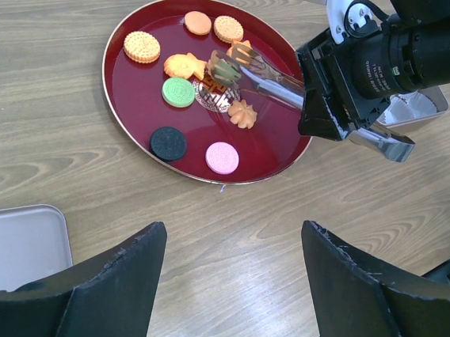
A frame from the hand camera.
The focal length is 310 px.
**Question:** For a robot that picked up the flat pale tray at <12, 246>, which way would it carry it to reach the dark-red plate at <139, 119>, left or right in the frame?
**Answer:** Right.

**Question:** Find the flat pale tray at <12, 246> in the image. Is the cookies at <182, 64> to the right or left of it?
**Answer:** Right.

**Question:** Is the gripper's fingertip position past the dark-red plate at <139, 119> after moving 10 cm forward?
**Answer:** No.

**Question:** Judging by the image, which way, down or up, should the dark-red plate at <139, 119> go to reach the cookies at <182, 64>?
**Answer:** Up.

